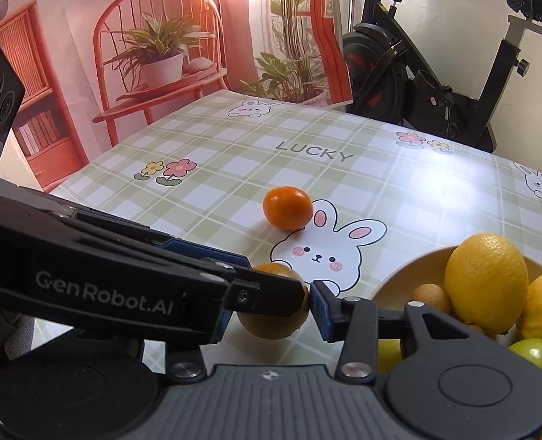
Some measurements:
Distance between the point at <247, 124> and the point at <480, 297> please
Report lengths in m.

0.367 m

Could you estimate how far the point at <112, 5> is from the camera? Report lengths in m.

0.539 m

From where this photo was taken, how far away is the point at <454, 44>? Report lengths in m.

0.870 m

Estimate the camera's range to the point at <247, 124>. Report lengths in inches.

16.0 in

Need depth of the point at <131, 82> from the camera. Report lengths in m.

0.706 m

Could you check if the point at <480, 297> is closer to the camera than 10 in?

yes

